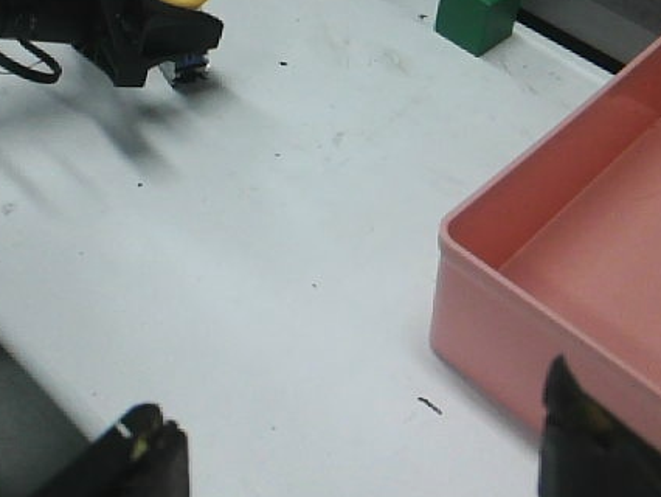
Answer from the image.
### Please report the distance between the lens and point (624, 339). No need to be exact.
~457 mm

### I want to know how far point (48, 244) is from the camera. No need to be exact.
~480 mm

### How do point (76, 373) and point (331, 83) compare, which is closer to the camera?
Point (76, 373)

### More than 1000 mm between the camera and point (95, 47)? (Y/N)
N

